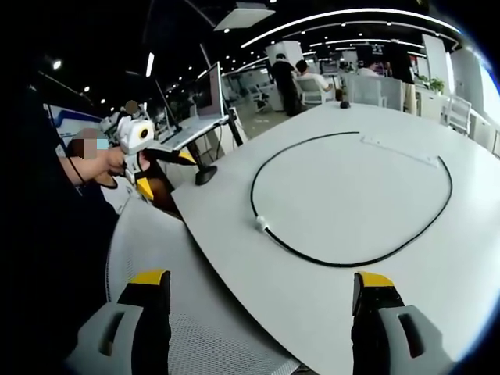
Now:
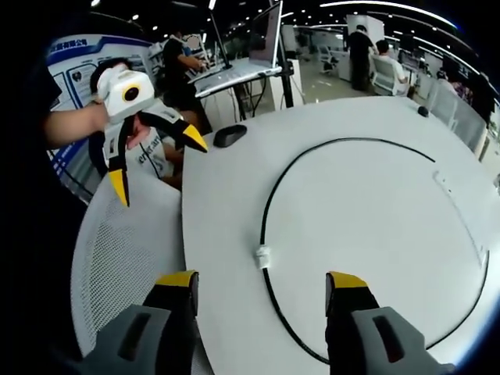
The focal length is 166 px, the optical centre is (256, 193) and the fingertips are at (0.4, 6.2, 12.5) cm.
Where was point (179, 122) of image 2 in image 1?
[173, 151]
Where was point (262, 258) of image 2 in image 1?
[261, 223]
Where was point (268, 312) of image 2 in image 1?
[281, 253]
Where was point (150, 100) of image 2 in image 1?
[152, 140]
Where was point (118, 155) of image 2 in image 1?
[140, 171]
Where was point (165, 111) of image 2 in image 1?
[162, 146]
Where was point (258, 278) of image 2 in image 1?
[264, 236]
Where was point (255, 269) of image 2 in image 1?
[258, 233]
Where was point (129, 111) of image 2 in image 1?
[141, 146]
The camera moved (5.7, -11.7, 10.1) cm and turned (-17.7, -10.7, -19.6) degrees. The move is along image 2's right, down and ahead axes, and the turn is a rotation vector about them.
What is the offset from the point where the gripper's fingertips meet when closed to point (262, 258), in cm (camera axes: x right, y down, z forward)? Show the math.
Match in image 1: (261, 223)
Lens distortion: small
With the camera's turn undone = (261, 223) rotated by (17.7, 10.7, 19.6) degrees = (290, 178)
Parallax in y = 178 − 258 = -80 px
Pixels from centre = 178 − 193 = -15 px
Depth = (focal length × move down − pixels from centre × move ahead) / parallax = (166 × (-11.7) − (-15) × 10.1) / (-80) = (-1942.2 − (-151.5)) / (-80) = -1790.7 / (-80) = 22.4 cm
Right of the camera ≈ 0.8 cm
Down from the camera ≈ 9.2 cm
Offset = (right, down, depth) − fingertips = (0.8, 9.2, 22.4) − (0.4, 6.2, 12.5) = (0.4, 3.0, 9.9) cm
If I closed now, would that point be between the fingertips? no
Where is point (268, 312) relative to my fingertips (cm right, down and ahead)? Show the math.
Match in image 1: (281, 253)
Lens distortion: too large to triangulate
Depth by eye ≈ 17.2 cm
Right of the camera ≈ 1.5 cm
Down from the camera ≈ 15.2 cm
Offset = (right, down, depth) − fingertips = (1.5, 15.2, 17.2) − (0.4, 6.2, 12.5) = (1.1, 9.0, 4.7) cm
If I closed now, would that point be between the fingertips? no
